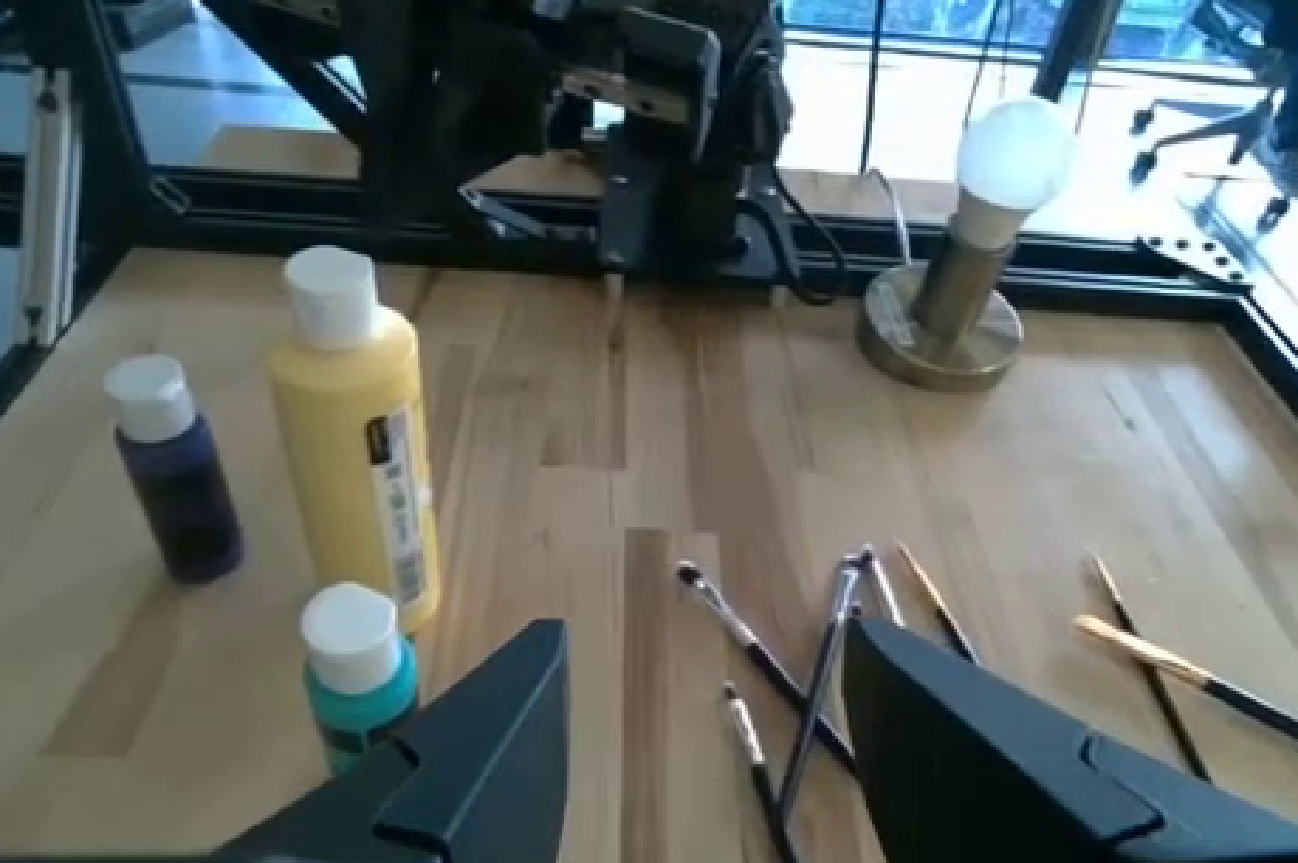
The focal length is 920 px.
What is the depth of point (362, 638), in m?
0.263
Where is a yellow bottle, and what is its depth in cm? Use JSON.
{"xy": [345, 376], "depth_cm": 28.9}
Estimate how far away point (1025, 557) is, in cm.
44.5
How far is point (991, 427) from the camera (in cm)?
51.7
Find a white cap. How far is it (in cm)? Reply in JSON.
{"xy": [351, 616], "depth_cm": 26.8}
